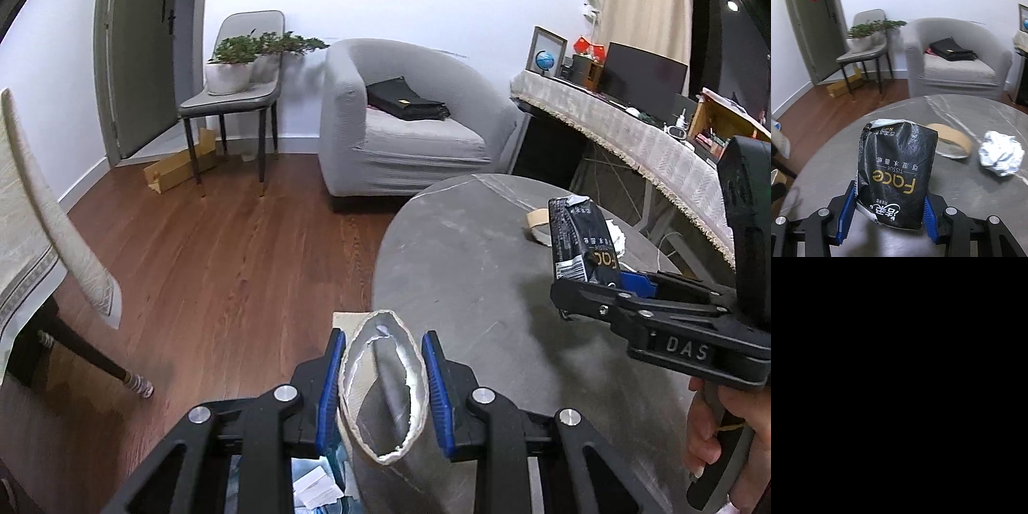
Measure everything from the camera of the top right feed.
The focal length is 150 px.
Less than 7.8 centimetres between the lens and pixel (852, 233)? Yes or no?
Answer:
no
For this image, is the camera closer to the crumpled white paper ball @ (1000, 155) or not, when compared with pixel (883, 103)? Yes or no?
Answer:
yes
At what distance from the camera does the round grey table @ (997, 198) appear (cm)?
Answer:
Looks like 12.4 centimetres.
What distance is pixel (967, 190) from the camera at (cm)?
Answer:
That's 13.9 centimetres.
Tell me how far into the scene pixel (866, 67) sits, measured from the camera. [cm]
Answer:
It's 161.5 centimetres away.
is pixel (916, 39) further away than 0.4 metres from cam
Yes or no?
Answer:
yes
